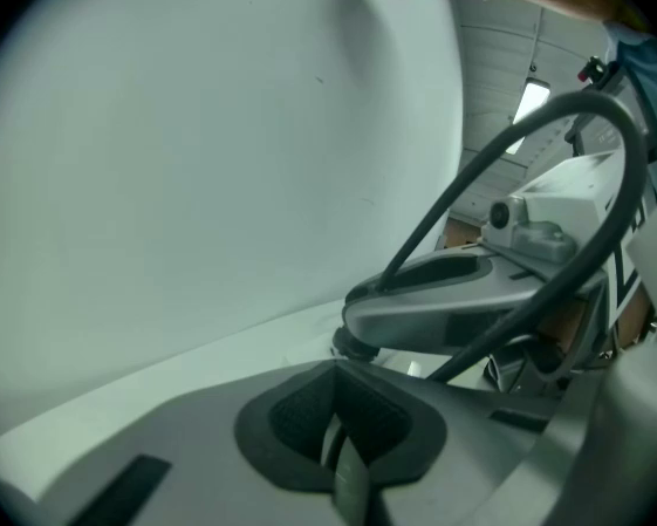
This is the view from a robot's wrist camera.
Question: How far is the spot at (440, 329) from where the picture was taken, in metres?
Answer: Roughly 0.060 m

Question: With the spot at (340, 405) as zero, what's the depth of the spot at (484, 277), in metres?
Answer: Roughly -0.022 m

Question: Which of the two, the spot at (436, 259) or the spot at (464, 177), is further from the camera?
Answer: The spot at (436, 259)

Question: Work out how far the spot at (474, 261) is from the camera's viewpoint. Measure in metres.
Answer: Roughly 0.088 m

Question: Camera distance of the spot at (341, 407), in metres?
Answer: Roughly 0.087 m

